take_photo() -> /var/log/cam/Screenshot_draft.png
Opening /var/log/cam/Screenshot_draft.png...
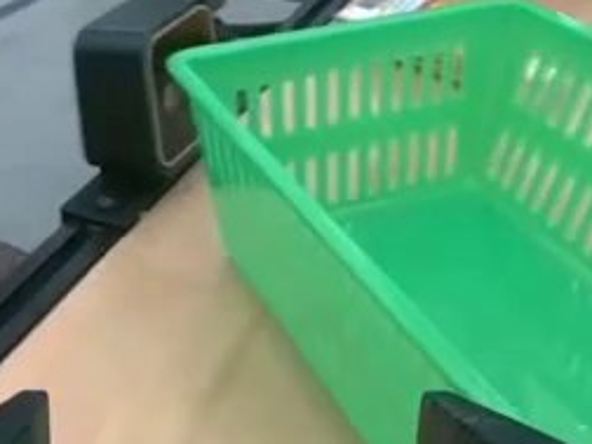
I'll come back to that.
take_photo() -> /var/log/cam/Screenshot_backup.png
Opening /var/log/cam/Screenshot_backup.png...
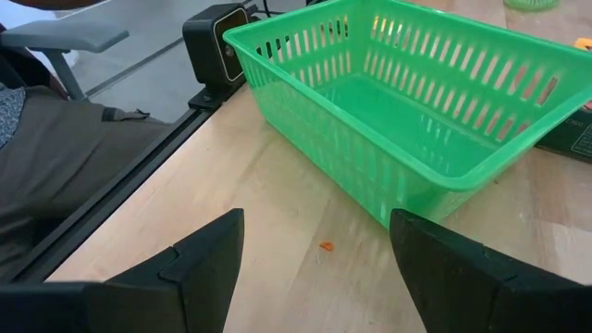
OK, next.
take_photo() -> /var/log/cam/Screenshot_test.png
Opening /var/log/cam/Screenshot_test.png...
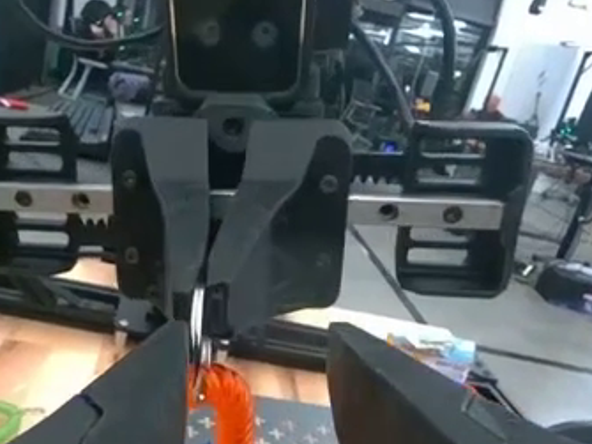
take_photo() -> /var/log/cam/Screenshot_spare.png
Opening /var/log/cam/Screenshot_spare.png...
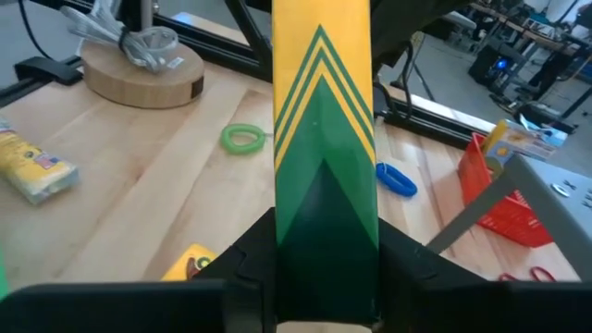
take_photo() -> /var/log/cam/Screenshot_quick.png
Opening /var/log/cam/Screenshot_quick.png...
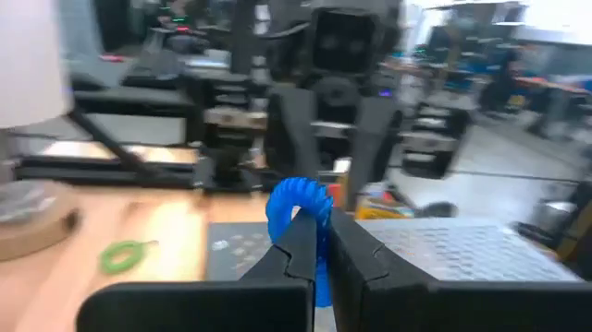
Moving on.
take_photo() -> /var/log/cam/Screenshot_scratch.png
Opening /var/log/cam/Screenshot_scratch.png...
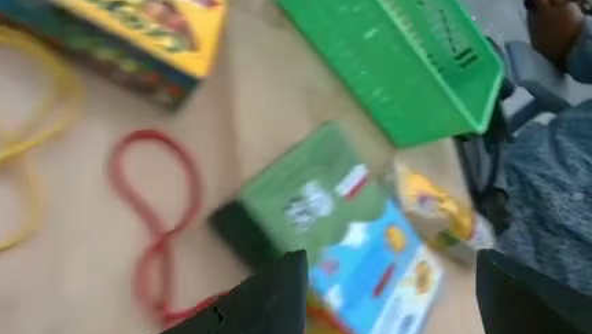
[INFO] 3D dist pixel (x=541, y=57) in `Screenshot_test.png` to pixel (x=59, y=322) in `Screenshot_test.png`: 213 inches
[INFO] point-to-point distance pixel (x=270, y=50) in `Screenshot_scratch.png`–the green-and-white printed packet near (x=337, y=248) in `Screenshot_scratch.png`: 5 inches
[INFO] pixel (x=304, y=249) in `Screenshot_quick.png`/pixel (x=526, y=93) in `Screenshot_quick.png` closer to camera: Pixel (x=304, y=249) in `Screenshot_quick.png`
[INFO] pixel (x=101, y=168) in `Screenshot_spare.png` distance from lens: 11 inches
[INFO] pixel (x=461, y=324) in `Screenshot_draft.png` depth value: 8 inches
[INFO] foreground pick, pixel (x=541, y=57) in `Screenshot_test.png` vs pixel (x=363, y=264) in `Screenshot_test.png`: Pixel (x=363, y=264) in `Screenshot_test.png`
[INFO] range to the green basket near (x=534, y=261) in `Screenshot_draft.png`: 9 inches
